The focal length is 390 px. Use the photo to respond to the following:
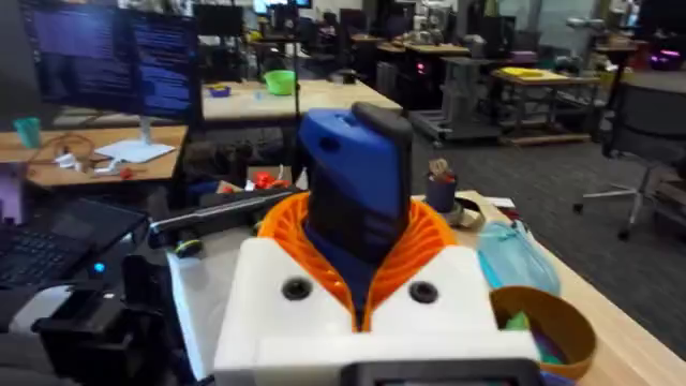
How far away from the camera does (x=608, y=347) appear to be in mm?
592

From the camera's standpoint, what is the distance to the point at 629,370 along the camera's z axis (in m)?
0.559

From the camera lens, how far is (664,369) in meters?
0.565

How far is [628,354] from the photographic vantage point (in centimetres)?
58.4

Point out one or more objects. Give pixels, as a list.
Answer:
- handle (359,204)

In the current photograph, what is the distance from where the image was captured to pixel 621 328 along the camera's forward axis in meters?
0.628

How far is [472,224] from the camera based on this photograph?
868 millimetres

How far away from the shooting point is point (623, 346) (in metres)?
0.595

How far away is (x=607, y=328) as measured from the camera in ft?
2.055
